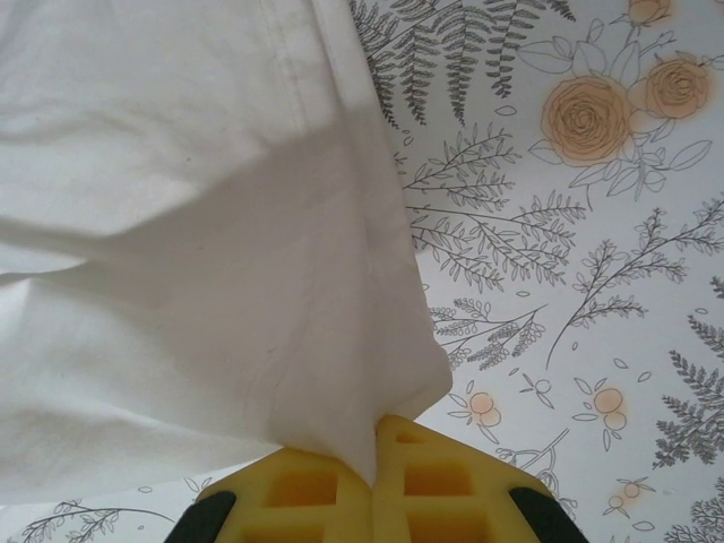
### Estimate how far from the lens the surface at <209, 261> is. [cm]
~20.8 cm

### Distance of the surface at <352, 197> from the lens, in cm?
~19.6 cm

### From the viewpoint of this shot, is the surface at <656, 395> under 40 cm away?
yes

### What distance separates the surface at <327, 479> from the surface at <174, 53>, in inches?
~8.3 in

